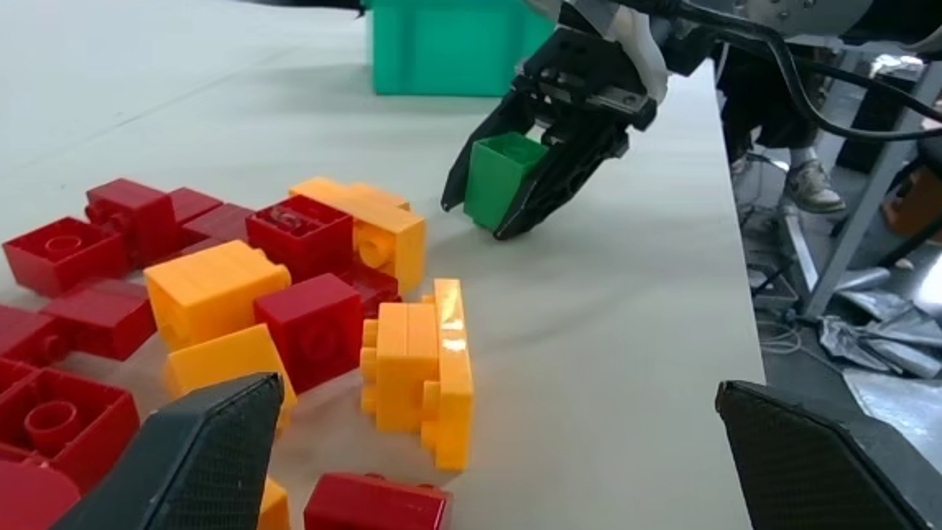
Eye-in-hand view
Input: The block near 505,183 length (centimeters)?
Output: Approx. 4.7 cm.
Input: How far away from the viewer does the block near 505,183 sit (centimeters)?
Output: Approx. 31.4 cm.
